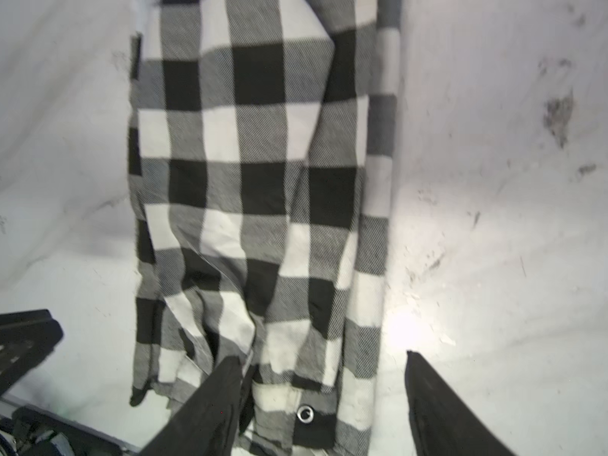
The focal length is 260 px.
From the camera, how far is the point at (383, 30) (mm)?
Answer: 168 millimetres
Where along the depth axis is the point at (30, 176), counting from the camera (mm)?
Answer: 323 millimetres
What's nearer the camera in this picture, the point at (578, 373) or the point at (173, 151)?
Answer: the point at (578, 373)
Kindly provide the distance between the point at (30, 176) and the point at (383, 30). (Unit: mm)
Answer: 412 millimetres
